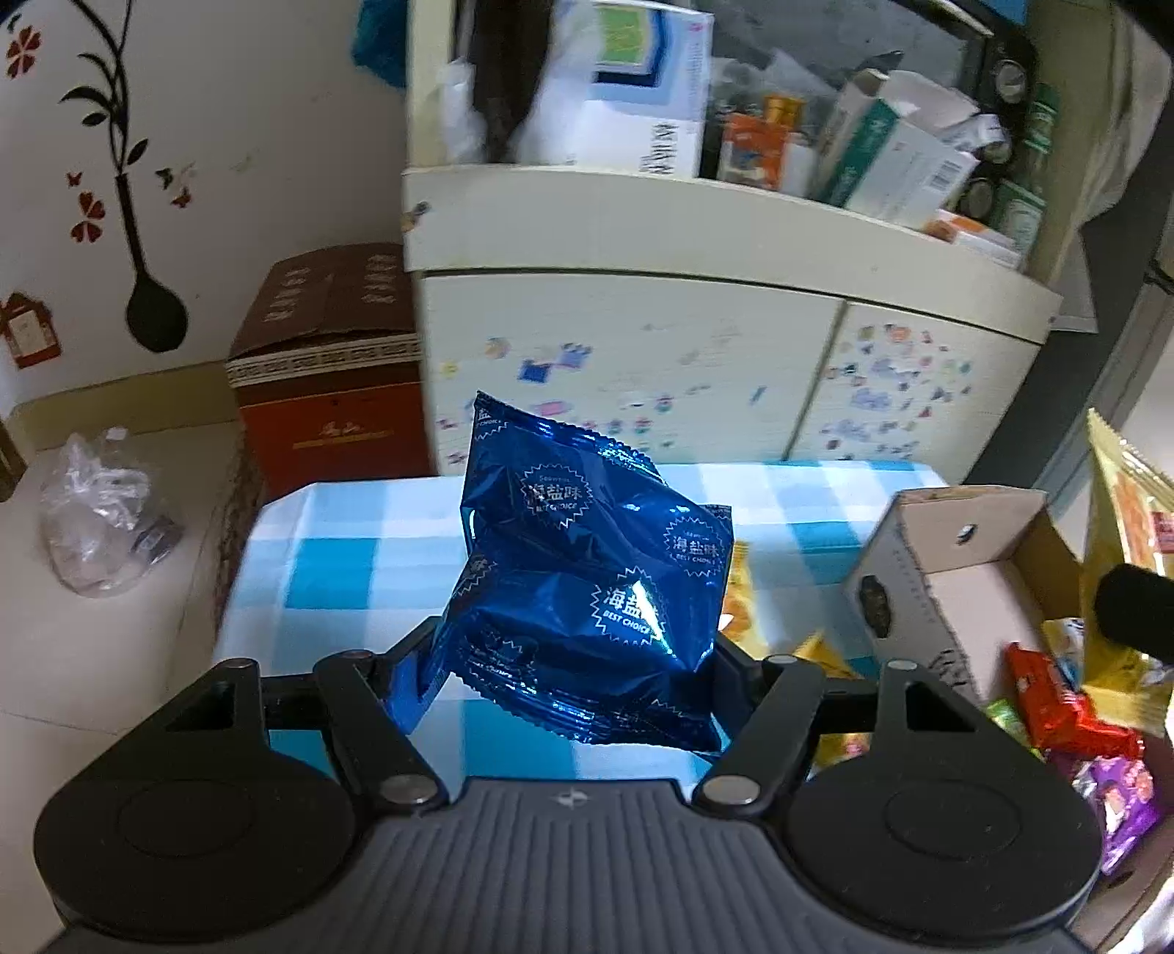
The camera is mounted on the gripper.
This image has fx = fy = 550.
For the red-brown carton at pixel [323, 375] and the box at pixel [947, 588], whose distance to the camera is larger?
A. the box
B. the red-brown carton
B
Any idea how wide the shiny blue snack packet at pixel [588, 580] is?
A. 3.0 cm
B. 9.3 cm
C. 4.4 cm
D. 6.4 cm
D
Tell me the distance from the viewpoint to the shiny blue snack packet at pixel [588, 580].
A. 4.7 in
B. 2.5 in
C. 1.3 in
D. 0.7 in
A
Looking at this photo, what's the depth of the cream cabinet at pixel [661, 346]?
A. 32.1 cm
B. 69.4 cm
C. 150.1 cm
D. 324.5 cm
A
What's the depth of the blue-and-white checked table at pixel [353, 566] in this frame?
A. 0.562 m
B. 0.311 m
B
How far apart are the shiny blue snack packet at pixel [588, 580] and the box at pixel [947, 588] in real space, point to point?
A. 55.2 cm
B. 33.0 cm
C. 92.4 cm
B
